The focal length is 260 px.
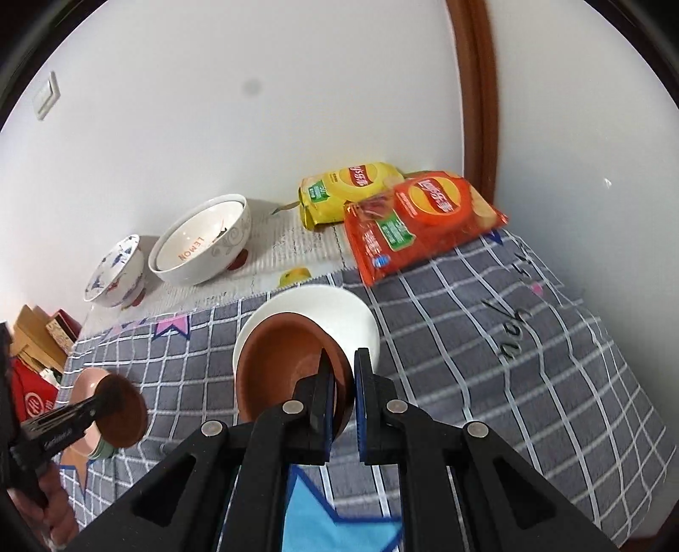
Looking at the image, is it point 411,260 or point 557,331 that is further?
point 411,260

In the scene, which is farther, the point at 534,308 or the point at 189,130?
the point at 189,130

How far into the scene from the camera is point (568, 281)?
0.324m

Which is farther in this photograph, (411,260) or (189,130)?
(189,130)

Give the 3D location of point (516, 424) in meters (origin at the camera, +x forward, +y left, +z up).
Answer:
(0.162, -0.143, -0.112)

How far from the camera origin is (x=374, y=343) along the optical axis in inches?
7.45

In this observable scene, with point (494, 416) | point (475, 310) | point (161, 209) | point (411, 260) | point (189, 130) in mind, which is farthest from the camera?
point (161, 209)

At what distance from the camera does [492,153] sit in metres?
0.407

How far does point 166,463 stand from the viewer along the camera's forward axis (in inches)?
1.86

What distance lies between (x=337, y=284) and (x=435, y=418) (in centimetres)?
18.2

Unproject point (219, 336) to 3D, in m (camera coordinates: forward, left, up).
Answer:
(0.289, 0.153, -0.057)

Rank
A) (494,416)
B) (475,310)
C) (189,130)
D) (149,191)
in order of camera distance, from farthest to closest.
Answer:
(149,191) → (189,130) → (475,310) → (494,416)

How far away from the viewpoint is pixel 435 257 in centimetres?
30.2

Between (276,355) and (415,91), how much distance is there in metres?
0.486

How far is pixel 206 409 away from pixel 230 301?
0.143m

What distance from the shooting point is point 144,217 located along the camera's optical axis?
41.6 centimetres

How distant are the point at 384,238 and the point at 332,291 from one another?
0.090m

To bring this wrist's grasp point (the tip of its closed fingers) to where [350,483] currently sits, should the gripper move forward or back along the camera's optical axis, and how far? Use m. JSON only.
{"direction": "forward", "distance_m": 0.037}

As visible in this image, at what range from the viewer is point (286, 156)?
41.6 centimetres

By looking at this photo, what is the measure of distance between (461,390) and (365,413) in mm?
142

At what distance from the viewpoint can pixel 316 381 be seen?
0.298 feet

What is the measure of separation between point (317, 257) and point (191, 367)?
0.722 ft

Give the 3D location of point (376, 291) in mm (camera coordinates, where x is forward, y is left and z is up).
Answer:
(289, -35, -2)

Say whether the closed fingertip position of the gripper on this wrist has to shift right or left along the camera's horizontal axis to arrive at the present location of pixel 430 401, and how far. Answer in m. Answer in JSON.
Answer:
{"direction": "right", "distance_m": 0.066}

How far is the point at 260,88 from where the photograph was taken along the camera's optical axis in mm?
319

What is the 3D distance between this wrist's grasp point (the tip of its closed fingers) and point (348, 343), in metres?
0.086

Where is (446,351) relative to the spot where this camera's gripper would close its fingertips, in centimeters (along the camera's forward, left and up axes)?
(9.2, -9.1, -2.0)
